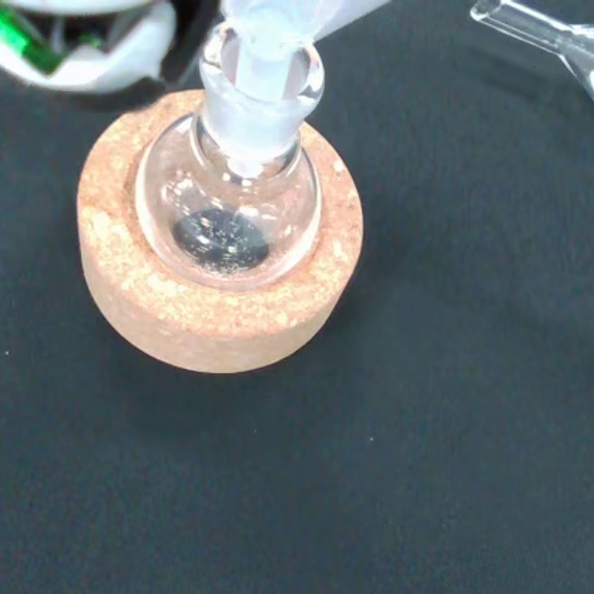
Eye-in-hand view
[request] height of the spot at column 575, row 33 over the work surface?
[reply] About 0.016 metres.
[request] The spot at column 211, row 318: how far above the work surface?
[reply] About 0.031 metres.
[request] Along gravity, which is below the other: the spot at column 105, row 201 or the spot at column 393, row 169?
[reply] The spot at column 393, row 169.
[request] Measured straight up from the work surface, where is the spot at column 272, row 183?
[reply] About 0.052 metres.
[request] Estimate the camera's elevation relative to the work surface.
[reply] About 0.243 metres.
